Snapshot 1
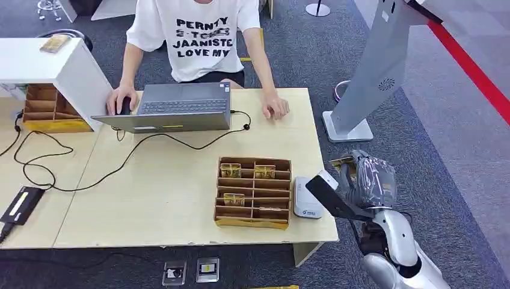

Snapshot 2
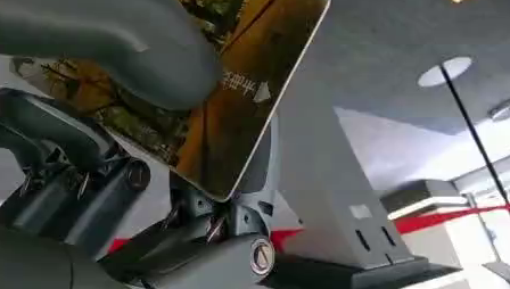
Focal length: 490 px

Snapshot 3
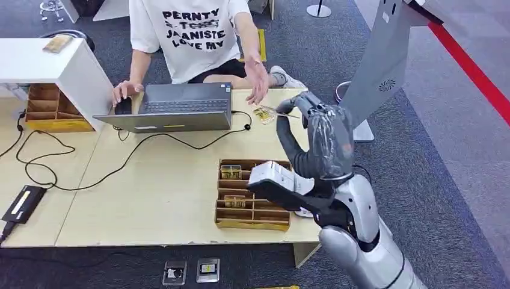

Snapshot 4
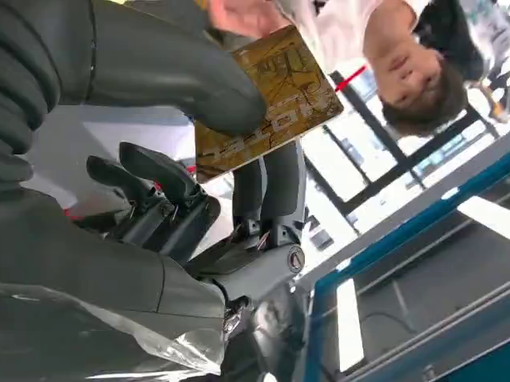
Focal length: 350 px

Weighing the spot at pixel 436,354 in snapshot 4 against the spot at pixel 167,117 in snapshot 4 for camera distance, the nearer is the spot at pixel 436,354 in snapshot 4.
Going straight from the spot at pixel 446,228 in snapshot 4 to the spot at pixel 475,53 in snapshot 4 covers 252 cm.
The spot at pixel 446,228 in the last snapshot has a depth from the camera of 364 cm.
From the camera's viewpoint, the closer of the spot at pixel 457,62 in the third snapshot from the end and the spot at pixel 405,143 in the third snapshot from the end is the spot at pixel 457,62 in the third snapshot from the end.
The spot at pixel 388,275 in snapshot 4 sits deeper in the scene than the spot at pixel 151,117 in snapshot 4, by 75 cm.
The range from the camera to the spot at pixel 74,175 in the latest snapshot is 103 cm.
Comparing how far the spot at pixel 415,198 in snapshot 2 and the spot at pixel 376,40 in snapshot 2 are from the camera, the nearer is the spot at pixel 376,40 in snapshot 2.
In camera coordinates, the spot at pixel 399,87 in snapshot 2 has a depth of 275 cm.
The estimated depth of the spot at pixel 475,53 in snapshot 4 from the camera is 160 cm.
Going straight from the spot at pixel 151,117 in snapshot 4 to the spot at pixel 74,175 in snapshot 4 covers 225 cm.
